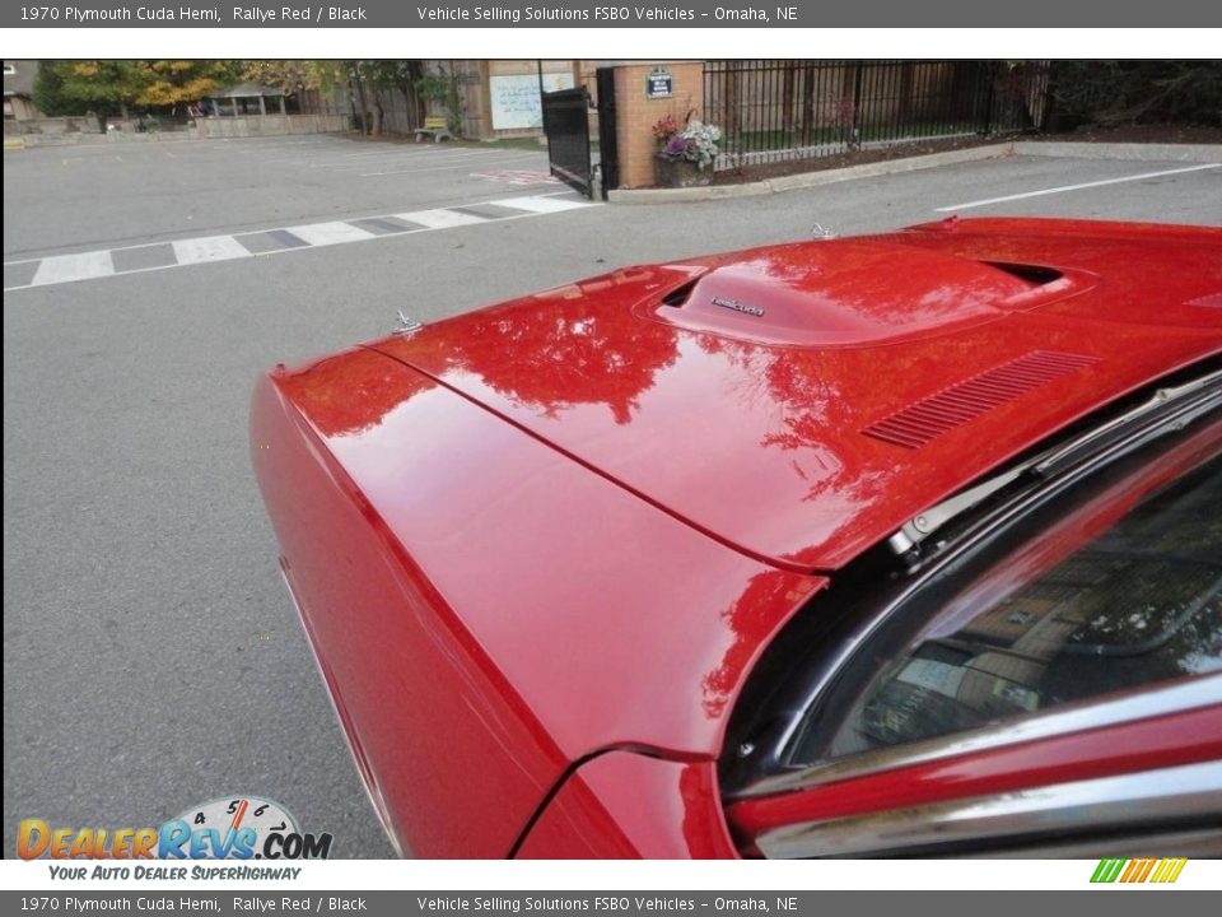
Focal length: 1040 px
<question>Find the depth of the hood vent louver near (974,399). Give it in feet.</question>
<answer>4.2 ft</answer>
